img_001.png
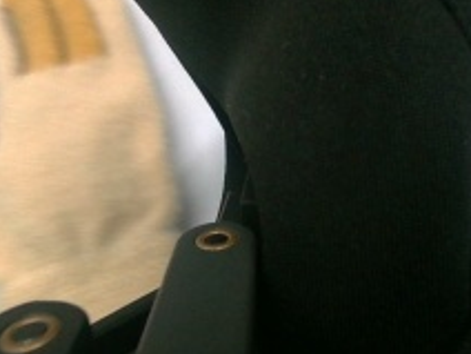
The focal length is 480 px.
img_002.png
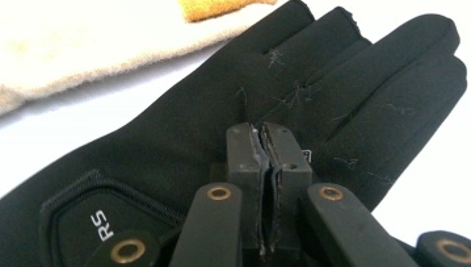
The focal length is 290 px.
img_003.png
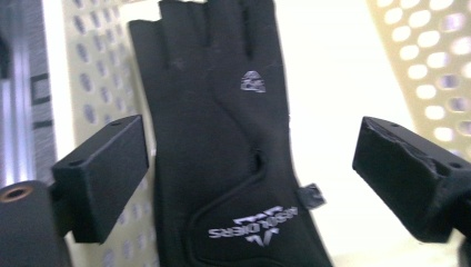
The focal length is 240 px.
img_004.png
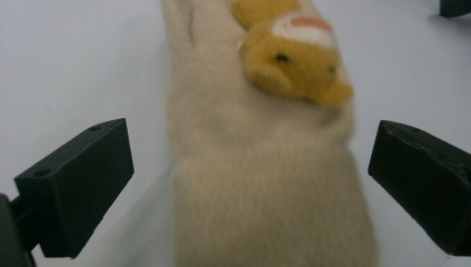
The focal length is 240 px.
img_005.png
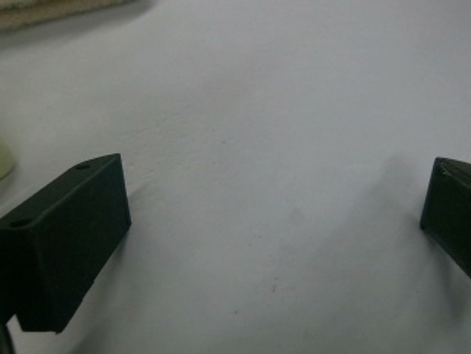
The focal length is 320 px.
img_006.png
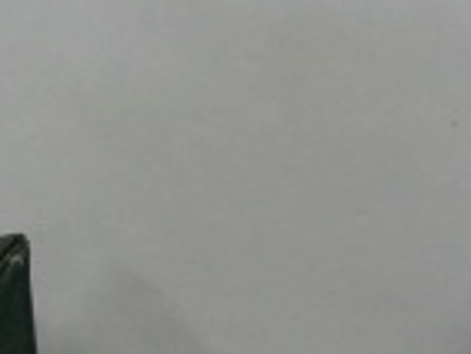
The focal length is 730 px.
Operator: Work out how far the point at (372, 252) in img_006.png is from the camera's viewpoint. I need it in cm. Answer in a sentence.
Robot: The z-distance from the camera to the point at (372, 252) in img_006.png is 11.3 cm.
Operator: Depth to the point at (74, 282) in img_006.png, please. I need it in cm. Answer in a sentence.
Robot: The point at (74, 282) in img_006.png has a depth from the camera of 11.1 cm.
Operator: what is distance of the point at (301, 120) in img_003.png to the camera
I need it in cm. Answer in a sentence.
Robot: The depth of the point at (301, 120) in img_003.png is 17.1 cm.
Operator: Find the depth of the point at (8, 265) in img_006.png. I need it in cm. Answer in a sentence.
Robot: In camera coordinates, the point at (8, 265) in img_006.png has a depth of 8.1 cm.
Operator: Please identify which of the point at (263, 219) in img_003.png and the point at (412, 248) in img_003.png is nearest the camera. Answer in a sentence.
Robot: The nearer to the camera, of the point at (263, 219) in img_003.png and the point at (412, 248) in img_003.png, is the point at (263, 219) in img_003.png.
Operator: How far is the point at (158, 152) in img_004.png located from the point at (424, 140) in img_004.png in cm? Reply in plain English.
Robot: Straight-line distance, the point at (158, 152) in img_004.png to the point at (424, 140) in img_004.png: 11.7 cm.
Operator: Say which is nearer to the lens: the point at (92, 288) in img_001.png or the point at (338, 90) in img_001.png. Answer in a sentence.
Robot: Weighing the point at (92, 288) in img_001.png against the point at (338, 90) in img_001.png for camera distance, the nearer is the point at (338, 90) in img_001.png.
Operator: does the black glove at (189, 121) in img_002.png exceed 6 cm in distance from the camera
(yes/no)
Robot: yes
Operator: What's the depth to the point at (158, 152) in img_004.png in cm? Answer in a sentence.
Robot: The point at (158, 152) in img_004.png is at a depth of 13.3 cm.
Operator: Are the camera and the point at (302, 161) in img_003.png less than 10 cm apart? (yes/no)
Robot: no
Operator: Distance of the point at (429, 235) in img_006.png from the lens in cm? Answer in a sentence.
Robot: The distance from the camera to the point at (429, 235) in img_006.png is 11.5 cm.
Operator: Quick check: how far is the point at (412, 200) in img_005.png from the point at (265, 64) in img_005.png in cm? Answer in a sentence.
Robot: From the point at (412, 200) in img_005.png to the point at (265, 64) in img_005.png it is 7.3 cm.
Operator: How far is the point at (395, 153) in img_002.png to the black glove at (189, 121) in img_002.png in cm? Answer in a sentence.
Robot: The black glove at (189, 121) in img_002.png lies at a distance from the point at (395, 153) in img_002.png of about 7.3 cm.
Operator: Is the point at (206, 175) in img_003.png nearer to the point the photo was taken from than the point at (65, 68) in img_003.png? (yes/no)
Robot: no
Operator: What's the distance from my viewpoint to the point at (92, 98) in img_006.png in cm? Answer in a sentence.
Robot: Looking through the camera, the point at (92, 98) in img_006.png is about 13.1 cm away.
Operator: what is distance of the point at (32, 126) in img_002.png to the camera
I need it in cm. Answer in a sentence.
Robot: The distance from the camera to the point at (32, 126) in img_002.png is 13.2 cm.
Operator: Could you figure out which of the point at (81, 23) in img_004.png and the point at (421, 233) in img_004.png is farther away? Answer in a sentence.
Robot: Comparing the point at (81, 23) in img_004.png with the point at (421, 233) in img_004.png, the object at greater depth is the point at (81, 23) in img_004.png.
